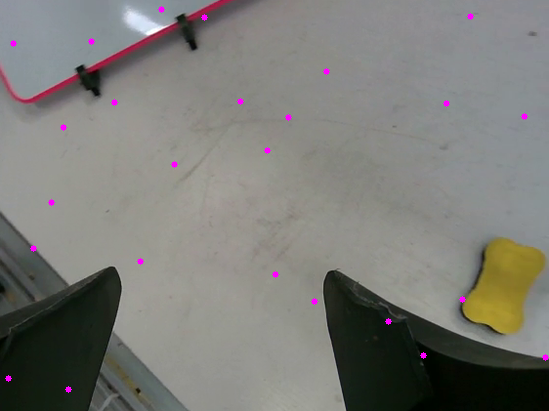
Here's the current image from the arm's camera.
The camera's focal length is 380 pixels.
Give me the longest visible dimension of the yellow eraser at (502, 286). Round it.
That's around 7 cm.
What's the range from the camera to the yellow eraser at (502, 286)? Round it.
29 cm or so.
